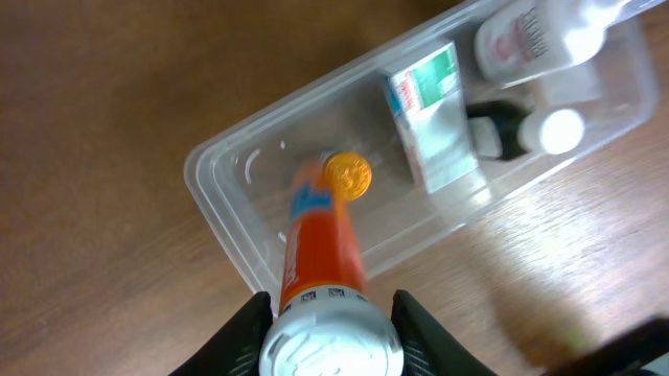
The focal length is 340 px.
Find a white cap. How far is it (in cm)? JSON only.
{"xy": [551, 128], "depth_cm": 22.3}
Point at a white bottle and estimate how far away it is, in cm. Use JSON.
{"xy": [541, 36], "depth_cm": 25.0}
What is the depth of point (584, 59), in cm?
24.1
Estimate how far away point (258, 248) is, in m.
0.326
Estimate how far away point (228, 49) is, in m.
0.303
